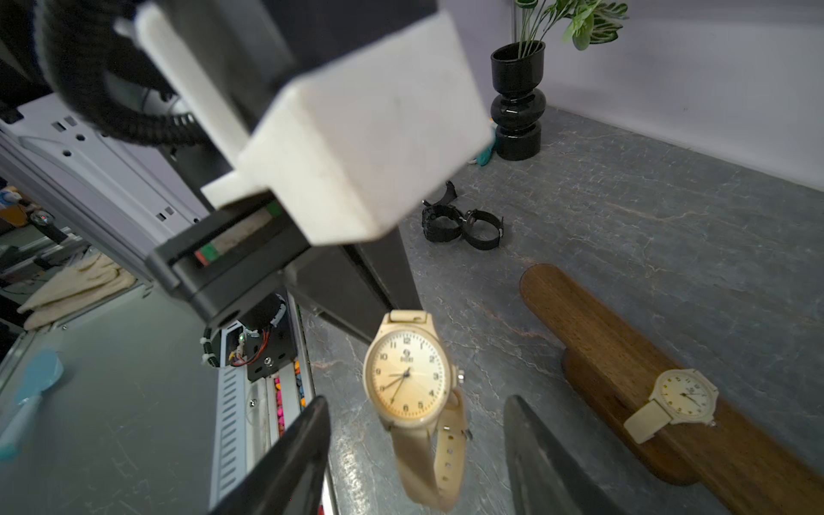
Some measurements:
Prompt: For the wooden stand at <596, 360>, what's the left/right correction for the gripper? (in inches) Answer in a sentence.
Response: The left-right offset of the wooden stand at <596, 360> with respect to the end effector is 6.0 inches to the right.

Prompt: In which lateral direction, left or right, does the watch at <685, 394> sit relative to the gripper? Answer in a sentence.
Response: In the photo, the watch at <685, 394> is found to the right of the gripper.

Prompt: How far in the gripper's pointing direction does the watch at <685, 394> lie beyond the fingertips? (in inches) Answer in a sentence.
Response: The axial distance from the jaws to the watch at <685, 394> is 3.0 inches.

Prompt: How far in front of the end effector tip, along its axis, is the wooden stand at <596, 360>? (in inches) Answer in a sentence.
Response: The approach depth from the fingertips to the wooden stand at <596, 360> is about 4.6 inches.

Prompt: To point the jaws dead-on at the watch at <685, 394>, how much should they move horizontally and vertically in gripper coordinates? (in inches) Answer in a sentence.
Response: Aligning the claw with the watch at <685, 394> in the gripper frame takes 7.4 inches to the right and 3.4 inches down.

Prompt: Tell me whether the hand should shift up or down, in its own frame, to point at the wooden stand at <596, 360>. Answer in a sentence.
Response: In the gripper frame, the vertical direction toward the wooden stand at <596, 360> is down.

